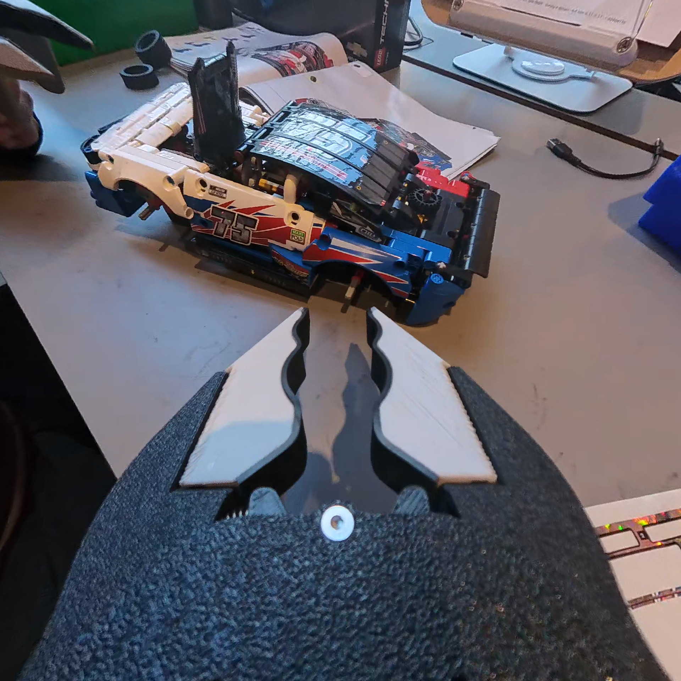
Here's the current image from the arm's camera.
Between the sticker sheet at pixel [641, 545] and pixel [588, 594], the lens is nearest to pixel [588, 594].
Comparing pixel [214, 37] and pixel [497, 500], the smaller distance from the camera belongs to pixel [497, 500].
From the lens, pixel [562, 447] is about six inches away.
